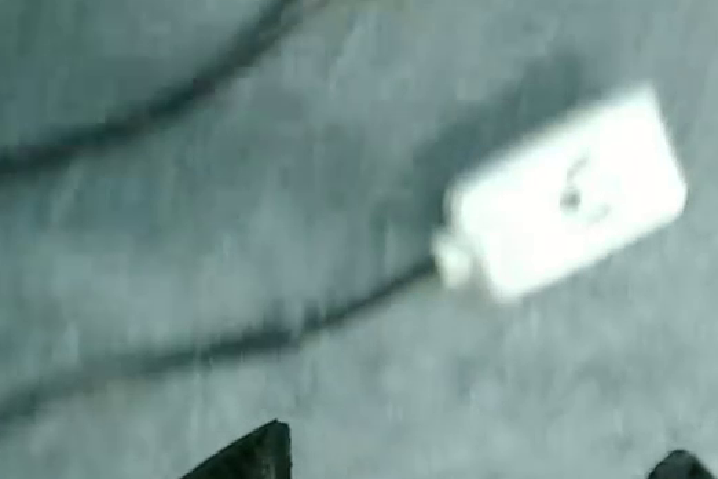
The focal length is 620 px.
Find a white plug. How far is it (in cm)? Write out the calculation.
Pixel: (592, 183)
Edges: (524, 140), (590, 264)
Size in pixels = sqrt((590 - 524)^2 + (264 - 140)^2) = 140 px
Real size ≈ 3.3 cm
Depth = focal length * real size / size in pixels = 620 * 3.3 / 140 = 14.6 cm
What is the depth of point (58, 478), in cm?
18.7
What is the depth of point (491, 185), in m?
0.14
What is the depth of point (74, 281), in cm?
16.8
